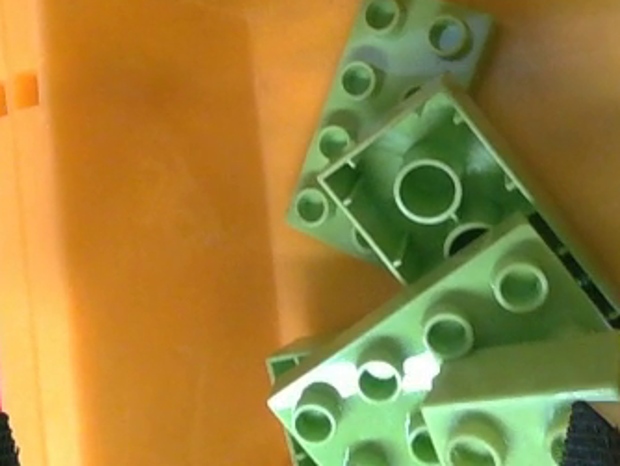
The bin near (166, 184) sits 154 mm from the camera.
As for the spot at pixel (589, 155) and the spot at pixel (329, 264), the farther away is the spot at pixel (329, 264).
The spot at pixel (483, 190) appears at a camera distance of 142 mm.
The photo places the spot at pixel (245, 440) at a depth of 178 mm.
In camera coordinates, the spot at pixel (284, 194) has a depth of 193 mm.
